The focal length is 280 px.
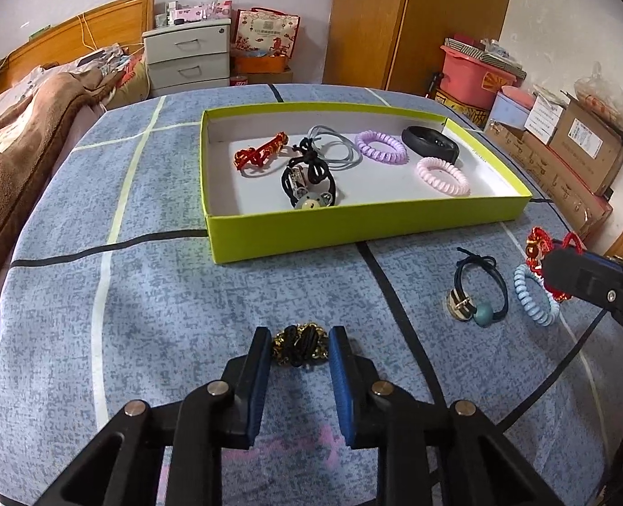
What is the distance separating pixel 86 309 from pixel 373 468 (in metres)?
0.162

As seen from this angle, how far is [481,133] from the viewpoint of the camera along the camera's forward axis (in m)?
0.368

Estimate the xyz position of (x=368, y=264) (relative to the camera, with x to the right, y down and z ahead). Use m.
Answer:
(0.034, 0.006, 0.160)

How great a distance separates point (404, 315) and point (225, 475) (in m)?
0.116

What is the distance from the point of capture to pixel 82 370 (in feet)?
0.301

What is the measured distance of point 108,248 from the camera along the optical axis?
0.459 feet

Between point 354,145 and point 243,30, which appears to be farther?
point 243,30

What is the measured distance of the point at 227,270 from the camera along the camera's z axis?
145 millimetres

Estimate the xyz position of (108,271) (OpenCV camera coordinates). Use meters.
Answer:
(-0.117, 0.010, 0.130)

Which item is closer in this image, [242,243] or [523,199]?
[242,243]

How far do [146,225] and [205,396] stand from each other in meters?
0.129

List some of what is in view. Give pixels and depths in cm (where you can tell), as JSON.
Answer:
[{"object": "light blue coil tie", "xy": [533, 296]}, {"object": "pink bin", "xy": [474, 75], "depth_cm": 75.9}, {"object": "lime green tray", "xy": [348, 228], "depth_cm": 15.2}]

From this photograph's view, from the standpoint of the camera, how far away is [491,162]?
0.240 m

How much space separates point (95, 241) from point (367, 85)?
1262 mm

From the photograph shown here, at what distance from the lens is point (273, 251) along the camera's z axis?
0.148 metres

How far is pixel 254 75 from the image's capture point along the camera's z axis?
1292 millimetres

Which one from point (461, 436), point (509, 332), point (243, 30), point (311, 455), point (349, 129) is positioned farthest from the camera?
point (243, 30)

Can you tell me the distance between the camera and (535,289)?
16.9 cm
